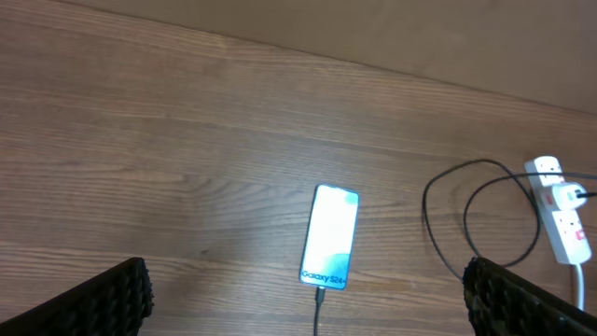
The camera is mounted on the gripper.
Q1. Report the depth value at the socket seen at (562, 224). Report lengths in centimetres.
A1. 57.2 cm

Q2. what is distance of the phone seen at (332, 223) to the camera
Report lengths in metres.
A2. 0.493 m

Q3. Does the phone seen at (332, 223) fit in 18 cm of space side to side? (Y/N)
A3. Y

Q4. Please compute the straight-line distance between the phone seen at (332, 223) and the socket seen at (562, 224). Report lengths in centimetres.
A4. 45.6 cm

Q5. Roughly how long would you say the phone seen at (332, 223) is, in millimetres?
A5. 158 mm

